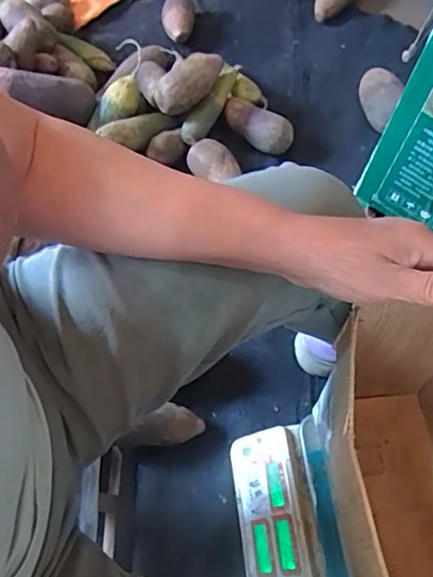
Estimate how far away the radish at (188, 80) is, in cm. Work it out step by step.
Opposite edges: (216, 54), (164, 114)
Real span ≈ 14.0 cm
Span in pixels = sqrt((216 - 164)^2 + (114 - 54)^2) = 79 px
Focal length ≈ 530 px
Depth = focal length * real span / span in pixels = 530 * 14.0 / 79 = 93.9 cm
